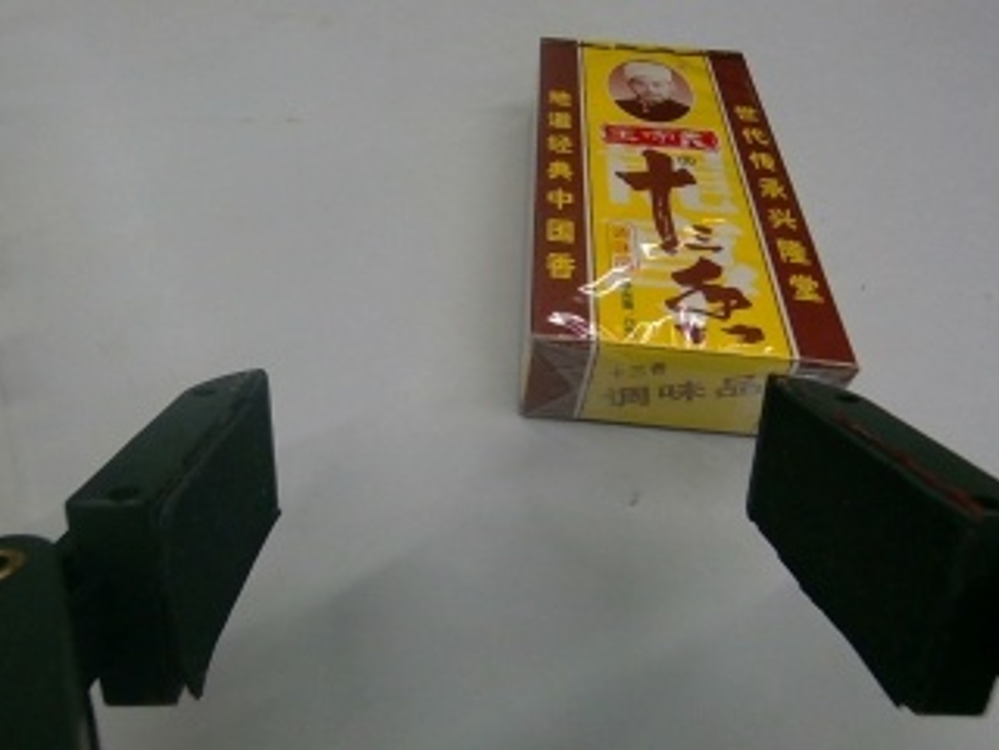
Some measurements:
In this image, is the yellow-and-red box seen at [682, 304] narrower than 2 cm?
no
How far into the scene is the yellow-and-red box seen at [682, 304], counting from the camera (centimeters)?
approximately 12.8 cm
